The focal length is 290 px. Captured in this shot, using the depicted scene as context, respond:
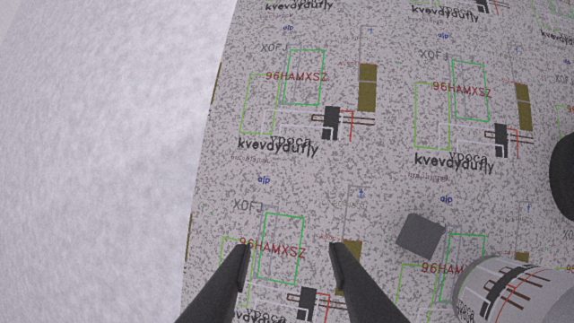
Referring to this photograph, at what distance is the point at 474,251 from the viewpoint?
206 mm

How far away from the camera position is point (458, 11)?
0.809 ft

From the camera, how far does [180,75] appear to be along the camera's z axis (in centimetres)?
120.7

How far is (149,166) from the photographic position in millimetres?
1157

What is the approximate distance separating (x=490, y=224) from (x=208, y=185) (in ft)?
0.874

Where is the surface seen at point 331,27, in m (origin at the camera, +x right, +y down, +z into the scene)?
(0.046, -0.140, 0.277)

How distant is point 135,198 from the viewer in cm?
114.7

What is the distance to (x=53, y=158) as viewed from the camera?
137.5 centimetres

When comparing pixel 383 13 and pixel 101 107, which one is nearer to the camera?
pixel 383 13

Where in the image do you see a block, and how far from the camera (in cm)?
(420, 235), 19.7 cm

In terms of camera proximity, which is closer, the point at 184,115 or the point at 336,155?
the point at 336,155

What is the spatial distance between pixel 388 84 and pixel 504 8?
0.187 metres

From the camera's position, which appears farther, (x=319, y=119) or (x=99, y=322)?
(x=99, y=322)

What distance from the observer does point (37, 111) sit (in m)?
1.539

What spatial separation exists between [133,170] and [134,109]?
0.966ft

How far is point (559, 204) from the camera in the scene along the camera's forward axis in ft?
0.605

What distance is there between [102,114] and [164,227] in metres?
0.736

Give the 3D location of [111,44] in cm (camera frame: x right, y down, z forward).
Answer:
(-104.3, -69.6, 140.8)
